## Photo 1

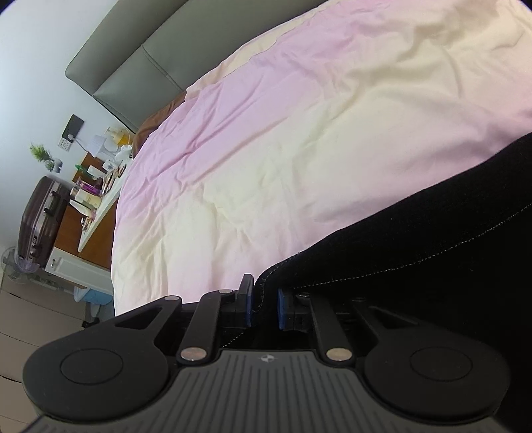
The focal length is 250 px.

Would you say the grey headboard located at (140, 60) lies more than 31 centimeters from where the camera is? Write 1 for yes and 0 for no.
1
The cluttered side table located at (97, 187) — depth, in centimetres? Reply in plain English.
It's about 108.7 centimeters away.
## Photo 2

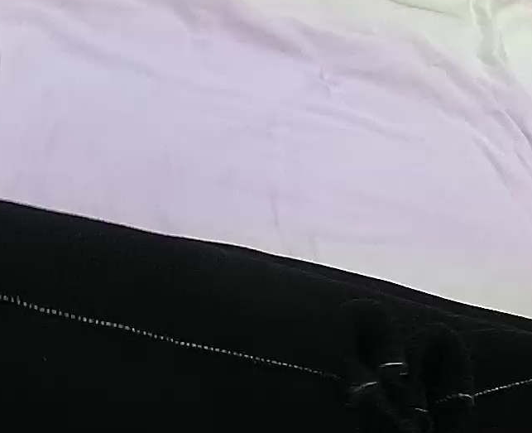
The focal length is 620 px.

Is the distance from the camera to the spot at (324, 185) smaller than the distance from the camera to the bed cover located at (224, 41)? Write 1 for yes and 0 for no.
1
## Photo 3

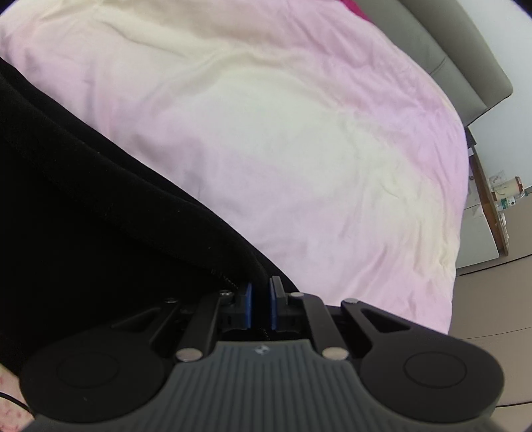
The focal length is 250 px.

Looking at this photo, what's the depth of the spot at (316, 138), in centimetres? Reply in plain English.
Close to 29.3 centimeters.
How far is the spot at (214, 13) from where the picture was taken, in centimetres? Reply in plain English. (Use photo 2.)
Its depth is about 47.5 centimeters.
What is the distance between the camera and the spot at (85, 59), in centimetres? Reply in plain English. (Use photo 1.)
64.9 centimeters or so.
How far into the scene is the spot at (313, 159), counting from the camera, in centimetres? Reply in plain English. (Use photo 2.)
Depth: 41.0 centimeters.
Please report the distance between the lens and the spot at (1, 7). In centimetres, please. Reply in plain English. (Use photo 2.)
That's 40.5 centimeters.
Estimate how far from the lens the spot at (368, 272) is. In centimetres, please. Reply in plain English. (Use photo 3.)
I'd estimate 27.9 centimeters.
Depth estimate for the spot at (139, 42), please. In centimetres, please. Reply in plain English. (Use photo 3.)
22.0 centimeters, roughly.
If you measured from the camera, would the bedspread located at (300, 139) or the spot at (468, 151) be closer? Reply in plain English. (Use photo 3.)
It looks like the bedspread located at (300, 139) is nearer.
